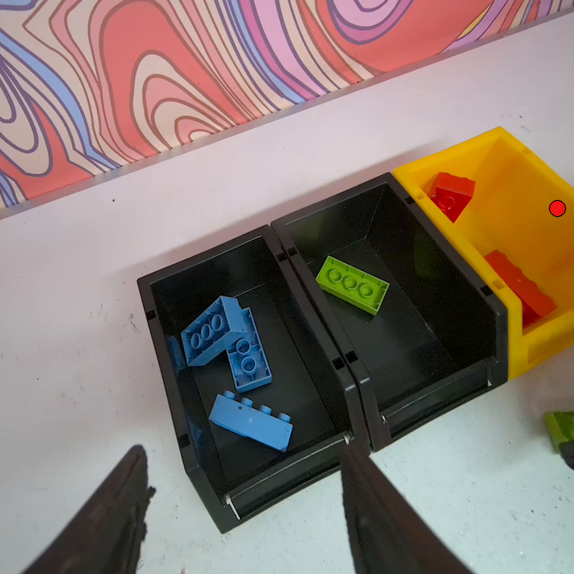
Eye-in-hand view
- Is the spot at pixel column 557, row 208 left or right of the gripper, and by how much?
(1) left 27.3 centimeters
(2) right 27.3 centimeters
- (2) right 27.3 centimeters
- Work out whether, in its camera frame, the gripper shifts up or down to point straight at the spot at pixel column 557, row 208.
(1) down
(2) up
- (2) up
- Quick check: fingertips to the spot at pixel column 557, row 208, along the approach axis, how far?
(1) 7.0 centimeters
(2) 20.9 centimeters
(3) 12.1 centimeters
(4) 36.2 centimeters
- (2) 20.9 centimeters
